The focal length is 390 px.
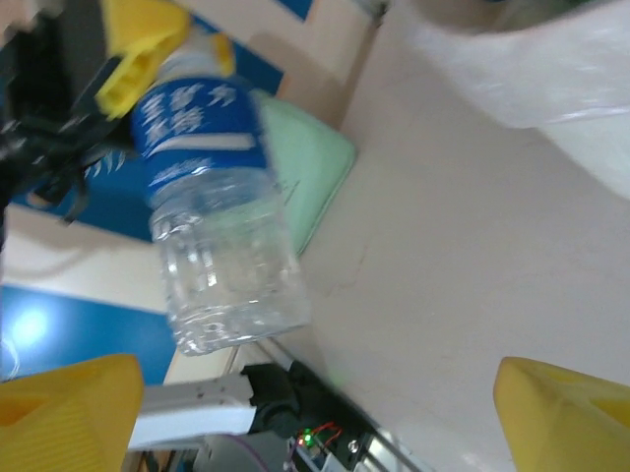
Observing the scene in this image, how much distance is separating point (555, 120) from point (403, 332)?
380 mm

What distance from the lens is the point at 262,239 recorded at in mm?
163

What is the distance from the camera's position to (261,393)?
0.500 metres

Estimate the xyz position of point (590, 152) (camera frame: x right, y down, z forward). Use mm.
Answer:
(203, -61, 280)

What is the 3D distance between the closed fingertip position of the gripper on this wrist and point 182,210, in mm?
97

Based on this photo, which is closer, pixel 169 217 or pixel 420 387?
pixel 169 217

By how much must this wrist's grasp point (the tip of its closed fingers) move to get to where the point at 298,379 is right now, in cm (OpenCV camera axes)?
(-2.5, 20.3, 54.3)

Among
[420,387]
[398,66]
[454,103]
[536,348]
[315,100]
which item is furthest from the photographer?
[315,100]

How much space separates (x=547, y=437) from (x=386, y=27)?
2.816ft

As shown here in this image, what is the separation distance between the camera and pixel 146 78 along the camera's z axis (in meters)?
0.185

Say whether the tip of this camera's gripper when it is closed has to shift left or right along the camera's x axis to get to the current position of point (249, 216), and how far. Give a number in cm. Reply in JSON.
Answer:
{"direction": "left", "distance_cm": 2.8}

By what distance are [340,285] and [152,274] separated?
1.142ft

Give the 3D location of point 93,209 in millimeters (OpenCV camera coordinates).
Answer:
(-366, -43, 638)

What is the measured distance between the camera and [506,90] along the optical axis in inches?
7.89

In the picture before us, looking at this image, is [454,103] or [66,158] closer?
[66,158]

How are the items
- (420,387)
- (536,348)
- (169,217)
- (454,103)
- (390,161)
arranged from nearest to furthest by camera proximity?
(169,217) → (536,348) → (420,387) → (454,103) → (390,161)

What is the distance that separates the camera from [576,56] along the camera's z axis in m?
0.166

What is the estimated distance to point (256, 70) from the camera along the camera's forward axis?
29.52 inches

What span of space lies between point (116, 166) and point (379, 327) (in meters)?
0.501

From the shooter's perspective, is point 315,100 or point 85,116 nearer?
point 85,116

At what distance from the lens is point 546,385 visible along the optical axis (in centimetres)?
7.5

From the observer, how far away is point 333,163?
0.697m

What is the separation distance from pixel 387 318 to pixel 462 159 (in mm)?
249

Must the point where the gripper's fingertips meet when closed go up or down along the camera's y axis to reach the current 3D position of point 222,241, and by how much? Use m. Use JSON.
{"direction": "up", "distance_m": 0.031}

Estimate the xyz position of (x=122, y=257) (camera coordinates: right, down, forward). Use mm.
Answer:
(-336, 37, 679)

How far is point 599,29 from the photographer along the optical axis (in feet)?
0.505

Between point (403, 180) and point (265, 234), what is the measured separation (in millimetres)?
490
